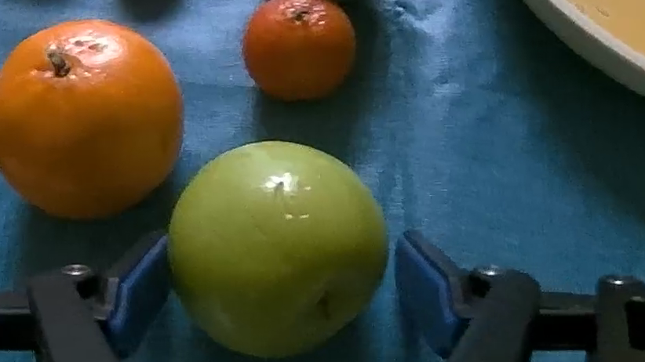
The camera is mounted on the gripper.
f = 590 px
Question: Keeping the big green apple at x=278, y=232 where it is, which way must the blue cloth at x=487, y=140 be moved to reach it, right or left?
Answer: left

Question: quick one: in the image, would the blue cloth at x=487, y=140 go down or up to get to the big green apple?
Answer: down

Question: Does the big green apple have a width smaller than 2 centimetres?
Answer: no

